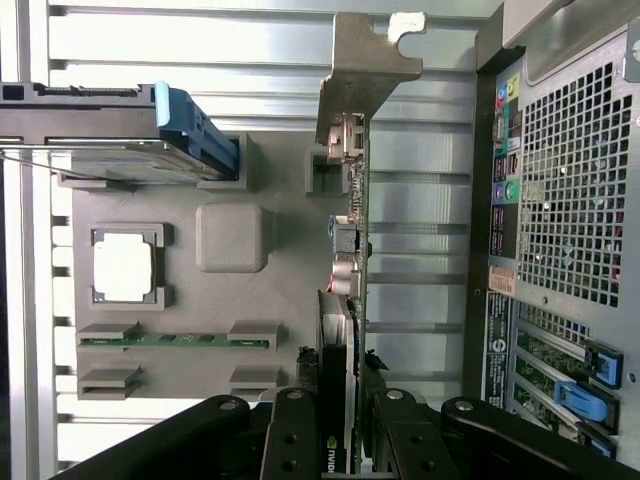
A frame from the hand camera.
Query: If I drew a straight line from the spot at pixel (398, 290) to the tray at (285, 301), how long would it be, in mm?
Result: 90 mm
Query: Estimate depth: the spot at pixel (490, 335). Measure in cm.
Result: 29.9 cm
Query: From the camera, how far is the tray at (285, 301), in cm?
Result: 30.8 cm
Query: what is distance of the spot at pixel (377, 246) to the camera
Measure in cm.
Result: 31.2 cm
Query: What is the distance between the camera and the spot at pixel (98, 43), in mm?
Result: 300 mm
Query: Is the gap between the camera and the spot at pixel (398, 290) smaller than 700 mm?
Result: yes
